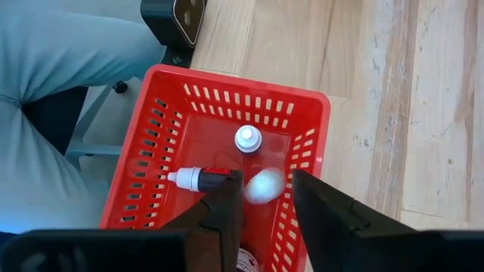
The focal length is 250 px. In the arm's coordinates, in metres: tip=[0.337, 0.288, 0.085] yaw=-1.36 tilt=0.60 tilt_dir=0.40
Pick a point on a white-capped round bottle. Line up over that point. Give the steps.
White-capped round bottle: pixel (247, 139)
Going straight down, the gripper lands at: (270, 184)
Error right in the picture ≈ -0.015 m
Error up in the picture ≈ 0.028 m
Picture right, in the arm's axes = (cos(yaw), sin(yaw)) = (cos(-1.36), sin(-1.36)) = (0.209, -0.978)
Picture up, in the arm's axes = (-sin(yaw), cos(yaw)) = (0.978, 0.209)
Move = error right × picture right + error up × picture up = -0.015 × (0.209, -0.978) + 0.028 × (0.978, 0.209) = (0.024, 0.021) m
New position = tip + move = (0.337, 0.288) + (0.024, 0.021) = (0.361, 0.309) m
Length of the move = √(0.024² + 0.021²) = 0.032 m
Lined up to begin with (within 0.02 m)? 0.032 ≥ 0.02, so no
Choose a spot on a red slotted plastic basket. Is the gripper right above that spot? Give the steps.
Red slotted plastic basket: pixel (156, 136)
Going straight down, the gripper lands at: (270, 184)
Error right in the picture ≈ -0.078 m
Error up in the picture ≈ 0.032 m
Picture right, in the arm's axes = (cos(yaw), sin(yaw)) = (cos(-1.36), sin(-1.36)) = (0.209, -0.978)
Picture up, in the arm's axes = (-sin(yaw), cos(yaw)) = (0.978, 0.209)
Move = error right × picture right + error up × picture up = -0.078 × (0.209, -0.978) + 0.032 × (0.978, 0.209) = (0.015, 0.083) m
New position = tip + move = (0.337, 0.288) + (0.015, 0.083) = (0.352, 0.371) m
Length of the move = √(0.015² + 0.083²) = 0.084 m
Lined up (within 0.02 m)? 0.084 ≥ 0.02, so no
